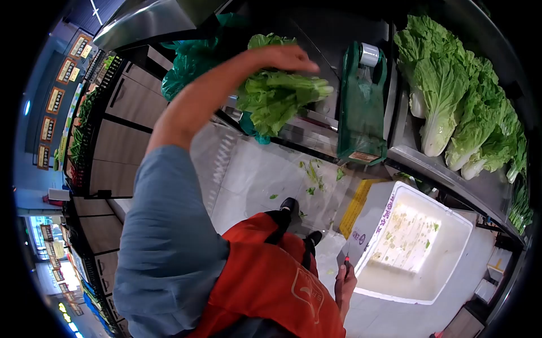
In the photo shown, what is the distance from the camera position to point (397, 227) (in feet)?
2.365

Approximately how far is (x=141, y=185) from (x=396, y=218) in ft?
3.261

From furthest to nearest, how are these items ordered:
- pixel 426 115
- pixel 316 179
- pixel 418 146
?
pixel 316 179, pixel 418 146, pixel 426 115

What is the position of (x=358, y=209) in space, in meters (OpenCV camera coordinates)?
(0.516, 0.251, 1.014)

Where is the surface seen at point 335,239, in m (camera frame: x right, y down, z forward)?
(0.431, 0.520, 1.166)

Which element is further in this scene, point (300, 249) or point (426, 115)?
point (300, 249)

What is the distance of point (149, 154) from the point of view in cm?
18.8

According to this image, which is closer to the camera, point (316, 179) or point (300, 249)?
point (300, 249)

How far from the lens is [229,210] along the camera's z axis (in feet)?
4.122

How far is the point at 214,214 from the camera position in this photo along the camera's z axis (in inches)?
49.09

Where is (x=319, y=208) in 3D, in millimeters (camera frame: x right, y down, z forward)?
(299, 274, 1211)

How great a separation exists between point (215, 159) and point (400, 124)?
129.8cm

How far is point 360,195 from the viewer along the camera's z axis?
1061 mm

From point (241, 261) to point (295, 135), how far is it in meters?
1.144

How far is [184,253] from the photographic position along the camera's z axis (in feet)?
0.447

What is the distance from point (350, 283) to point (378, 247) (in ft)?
1.578

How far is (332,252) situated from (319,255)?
9.6 cm

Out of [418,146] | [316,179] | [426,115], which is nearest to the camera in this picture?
[426,115]

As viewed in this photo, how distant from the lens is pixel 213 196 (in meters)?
1.282

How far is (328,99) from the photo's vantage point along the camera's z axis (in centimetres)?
45.1

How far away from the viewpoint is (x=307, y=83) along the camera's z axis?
374 millimetres

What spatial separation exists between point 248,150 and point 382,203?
3.413 ft
